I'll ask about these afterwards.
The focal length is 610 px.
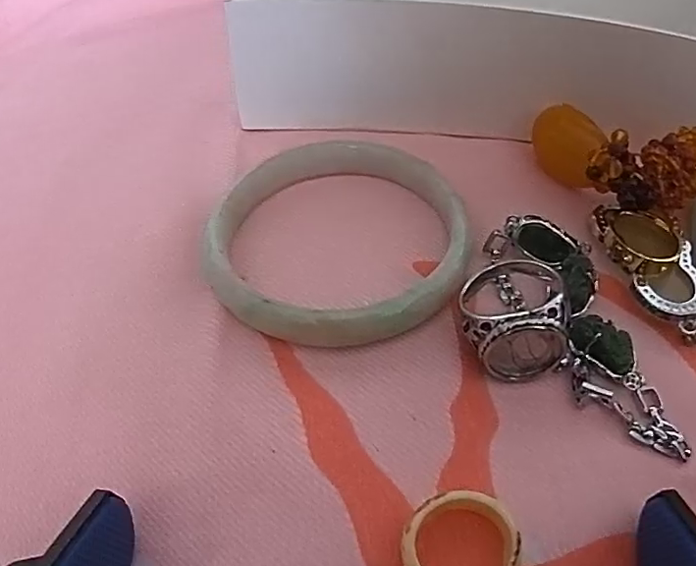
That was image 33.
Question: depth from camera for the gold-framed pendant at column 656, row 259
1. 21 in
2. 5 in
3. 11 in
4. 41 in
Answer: 2

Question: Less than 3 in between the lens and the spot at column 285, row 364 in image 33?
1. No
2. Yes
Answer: 1

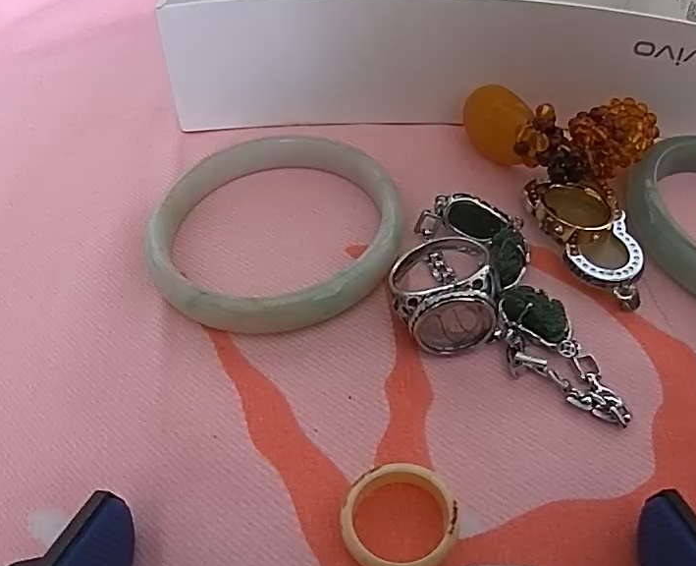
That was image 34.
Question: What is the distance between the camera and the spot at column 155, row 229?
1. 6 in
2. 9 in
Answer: 1

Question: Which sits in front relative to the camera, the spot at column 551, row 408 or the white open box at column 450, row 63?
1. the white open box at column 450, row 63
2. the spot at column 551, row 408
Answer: 2

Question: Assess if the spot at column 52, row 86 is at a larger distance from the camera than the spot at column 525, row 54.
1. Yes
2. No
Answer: 1

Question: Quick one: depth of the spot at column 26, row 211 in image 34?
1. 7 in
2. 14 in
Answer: 1

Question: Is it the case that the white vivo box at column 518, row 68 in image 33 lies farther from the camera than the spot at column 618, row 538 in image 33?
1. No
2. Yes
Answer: 2

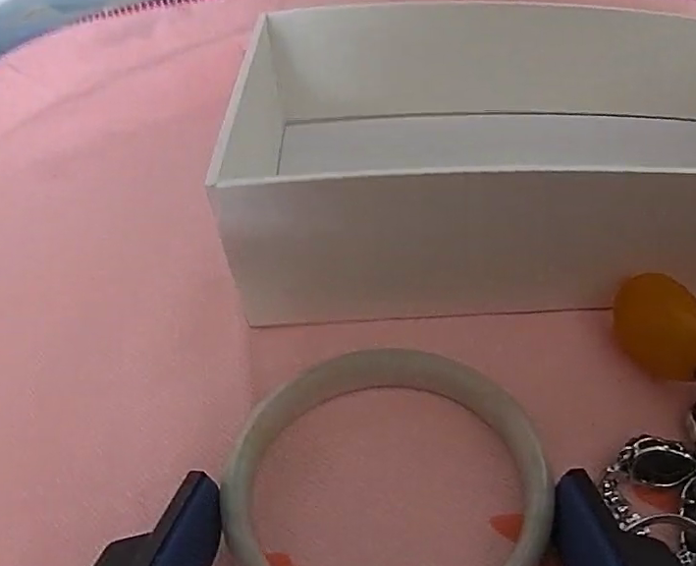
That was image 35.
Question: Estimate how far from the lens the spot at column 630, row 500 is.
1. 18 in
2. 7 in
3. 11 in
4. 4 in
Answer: 4

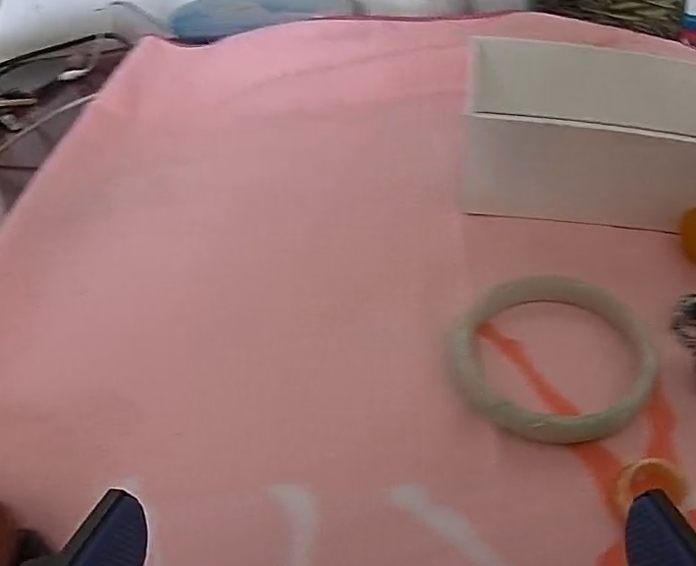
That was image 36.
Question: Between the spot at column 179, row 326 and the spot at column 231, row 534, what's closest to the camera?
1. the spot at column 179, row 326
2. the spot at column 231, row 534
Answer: 2

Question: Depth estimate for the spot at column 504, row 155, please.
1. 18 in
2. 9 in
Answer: 2

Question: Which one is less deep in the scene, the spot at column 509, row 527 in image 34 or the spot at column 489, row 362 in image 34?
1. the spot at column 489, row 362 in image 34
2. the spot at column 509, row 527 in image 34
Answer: 2

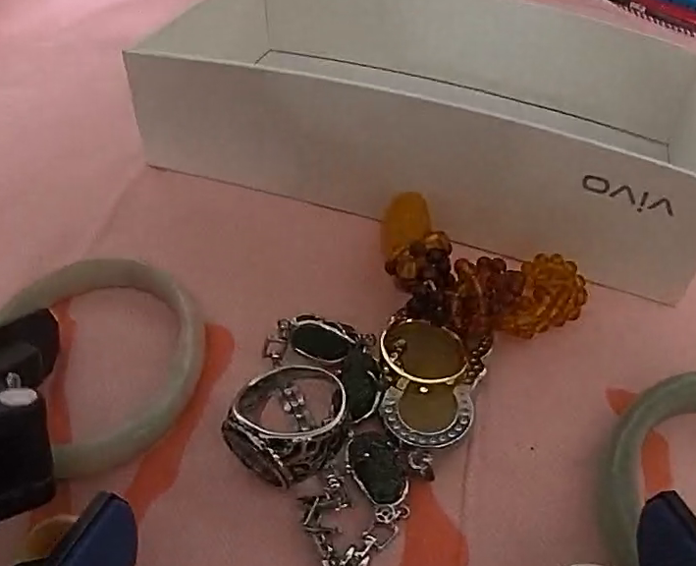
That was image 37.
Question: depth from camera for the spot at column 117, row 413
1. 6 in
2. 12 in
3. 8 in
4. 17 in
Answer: 1

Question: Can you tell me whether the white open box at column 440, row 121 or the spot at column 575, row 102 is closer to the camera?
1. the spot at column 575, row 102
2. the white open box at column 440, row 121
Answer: 2

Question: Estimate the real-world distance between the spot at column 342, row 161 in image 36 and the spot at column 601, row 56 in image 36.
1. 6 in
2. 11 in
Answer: 1

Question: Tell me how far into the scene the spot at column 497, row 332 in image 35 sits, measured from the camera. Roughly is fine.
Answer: 6 in

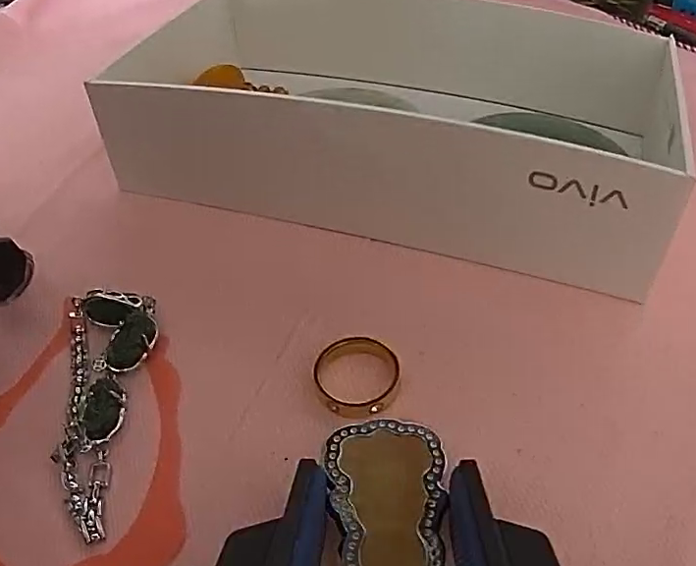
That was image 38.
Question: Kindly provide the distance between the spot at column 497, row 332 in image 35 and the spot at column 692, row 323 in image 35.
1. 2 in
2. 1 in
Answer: 1

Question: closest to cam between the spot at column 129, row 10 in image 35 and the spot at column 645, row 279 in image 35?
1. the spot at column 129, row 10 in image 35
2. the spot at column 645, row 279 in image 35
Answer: 2

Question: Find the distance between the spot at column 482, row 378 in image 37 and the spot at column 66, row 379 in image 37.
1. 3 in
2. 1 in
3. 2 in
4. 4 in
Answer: 4

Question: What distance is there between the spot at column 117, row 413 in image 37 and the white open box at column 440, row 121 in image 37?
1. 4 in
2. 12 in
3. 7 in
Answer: 1

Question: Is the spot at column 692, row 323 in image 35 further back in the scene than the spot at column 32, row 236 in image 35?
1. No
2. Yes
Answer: 1

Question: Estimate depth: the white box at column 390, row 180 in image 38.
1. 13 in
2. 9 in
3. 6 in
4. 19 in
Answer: 3

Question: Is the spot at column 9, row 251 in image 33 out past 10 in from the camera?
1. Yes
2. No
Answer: 2

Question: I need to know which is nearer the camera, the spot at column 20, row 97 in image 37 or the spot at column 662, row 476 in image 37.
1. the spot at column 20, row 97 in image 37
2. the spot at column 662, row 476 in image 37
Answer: 2

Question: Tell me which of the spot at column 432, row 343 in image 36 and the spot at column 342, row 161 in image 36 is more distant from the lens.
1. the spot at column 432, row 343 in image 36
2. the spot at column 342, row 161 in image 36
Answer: 2

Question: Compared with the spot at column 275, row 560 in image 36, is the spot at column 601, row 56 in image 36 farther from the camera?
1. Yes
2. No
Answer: 1

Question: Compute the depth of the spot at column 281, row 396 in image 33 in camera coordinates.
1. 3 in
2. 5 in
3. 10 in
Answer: 2

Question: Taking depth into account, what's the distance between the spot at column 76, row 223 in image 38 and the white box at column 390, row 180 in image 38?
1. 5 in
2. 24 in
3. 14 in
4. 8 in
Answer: 1

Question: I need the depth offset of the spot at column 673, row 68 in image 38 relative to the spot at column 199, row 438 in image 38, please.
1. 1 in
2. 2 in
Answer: 1

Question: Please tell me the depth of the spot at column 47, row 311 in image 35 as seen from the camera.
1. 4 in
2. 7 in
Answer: 2

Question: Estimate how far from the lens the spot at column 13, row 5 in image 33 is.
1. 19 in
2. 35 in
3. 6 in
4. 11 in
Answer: 4

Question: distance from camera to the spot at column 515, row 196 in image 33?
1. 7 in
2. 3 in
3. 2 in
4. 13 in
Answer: 1

